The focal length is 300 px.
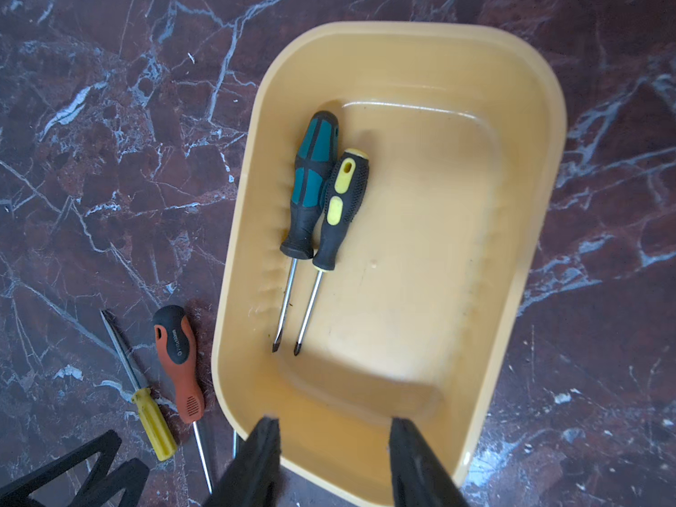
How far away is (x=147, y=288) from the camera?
0.31 meters

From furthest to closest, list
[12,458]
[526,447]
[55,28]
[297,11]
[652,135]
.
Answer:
1. [12,458]
2. [55,28]
3. [297,11]
4. [526,447]
5. [652,135]

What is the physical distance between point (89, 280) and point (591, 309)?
45.8 cm

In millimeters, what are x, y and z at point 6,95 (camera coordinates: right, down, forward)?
(-410, -183, 369)

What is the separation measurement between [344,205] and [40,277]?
0.40 metres

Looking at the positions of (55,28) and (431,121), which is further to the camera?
(55,28)

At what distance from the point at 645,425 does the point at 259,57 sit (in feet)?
1.19

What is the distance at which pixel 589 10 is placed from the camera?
187 mm

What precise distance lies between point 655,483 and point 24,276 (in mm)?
622

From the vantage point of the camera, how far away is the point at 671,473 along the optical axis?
183mm

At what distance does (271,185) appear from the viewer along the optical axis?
21.1 centimetres

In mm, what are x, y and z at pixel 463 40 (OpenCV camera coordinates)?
(61, -96, 150)

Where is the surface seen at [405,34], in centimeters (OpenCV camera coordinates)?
(3.4, -10.4, 15.7)

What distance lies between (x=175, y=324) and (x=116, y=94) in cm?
23.1

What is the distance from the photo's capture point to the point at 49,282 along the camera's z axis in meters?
0.36

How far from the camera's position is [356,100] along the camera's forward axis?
224mm

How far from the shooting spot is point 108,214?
32.1 cm

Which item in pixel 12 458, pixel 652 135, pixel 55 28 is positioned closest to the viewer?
pixel 652 135

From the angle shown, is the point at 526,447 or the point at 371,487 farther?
the point at 526,447

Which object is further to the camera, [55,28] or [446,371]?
[55,28]

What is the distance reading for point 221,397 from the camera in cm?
20.1

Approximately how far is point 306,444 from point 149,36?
36.6 centimetres

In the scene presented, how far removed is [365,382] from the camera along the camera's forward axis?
235 mm
